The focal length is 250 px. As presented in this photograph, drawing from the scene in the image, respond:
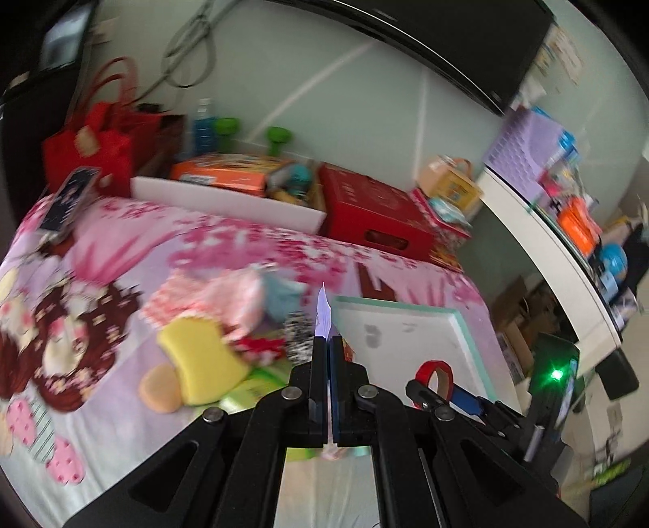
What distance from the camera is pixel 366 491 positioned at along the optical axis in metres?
0.21

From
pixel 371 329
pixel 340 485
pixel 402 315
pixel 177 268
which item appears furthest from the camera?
pixel 402 315

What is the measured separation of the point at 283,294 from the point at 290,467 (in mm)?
214

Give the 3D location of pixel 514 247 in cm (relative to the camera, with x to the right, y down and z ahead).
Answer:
(114.9, -19.0, 117.4)

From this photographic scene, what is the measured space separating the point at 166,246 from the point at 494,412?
46.9 centimetres

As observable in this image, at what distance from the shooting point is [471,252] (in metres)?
1.15

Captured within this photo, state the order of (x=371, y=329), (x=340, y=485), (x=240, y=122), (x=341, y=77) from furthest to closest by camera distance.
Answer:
(x=240, y=122) > (x=341, y=77) > (x=371, y=329) > (x=340, y=485)

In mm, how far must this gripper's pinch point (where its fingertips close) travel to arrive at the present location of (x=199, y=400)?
160

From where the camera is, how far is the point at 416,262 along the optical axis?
58.4cm

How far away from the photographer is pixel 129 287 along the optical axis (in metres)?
0.26

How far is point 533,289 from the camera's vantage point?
1.41m

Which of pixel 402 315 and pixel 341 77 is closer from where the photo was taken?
pixel 402 315

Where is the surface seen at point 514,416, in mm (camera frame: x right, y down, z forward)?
(185, 132, 160)

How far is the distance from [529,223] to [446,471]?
806mm

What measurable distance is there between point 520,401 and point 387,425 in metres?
0.73

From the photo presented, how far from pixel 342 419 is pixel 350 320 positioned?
0.32 meters

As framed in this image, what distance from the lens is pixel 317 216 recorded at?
0.50 metres

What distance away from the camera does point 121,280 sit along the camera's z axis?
0.853 feet

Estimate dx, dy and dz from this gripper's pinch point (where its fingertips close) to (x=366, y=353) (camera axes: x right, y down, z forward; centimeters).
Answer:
(6.4, 7.3, 22.0)

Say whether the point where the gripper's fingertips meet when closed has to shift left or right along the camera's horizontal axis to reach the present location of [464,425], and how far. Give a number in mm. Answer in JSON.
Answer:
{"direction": "right", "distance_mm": 43}

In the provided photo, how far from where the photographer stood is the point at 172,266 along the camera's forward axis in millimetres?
313

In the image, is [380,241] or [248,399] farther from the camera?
[380,241]

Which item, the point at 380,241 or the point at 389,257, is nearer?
the point at 389,257

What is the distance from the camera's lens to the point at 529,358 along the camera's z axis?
611 millimetres

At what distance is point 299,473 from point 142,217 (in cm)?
44.9

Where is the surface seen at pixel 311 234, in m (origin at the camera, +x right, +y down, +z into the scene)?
(-0.025, -0.092, 0.505)

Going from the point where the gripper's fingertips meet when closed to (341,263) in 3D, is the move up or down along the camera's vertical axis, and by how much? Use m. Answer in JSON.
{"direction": "up", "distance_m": 0.065}
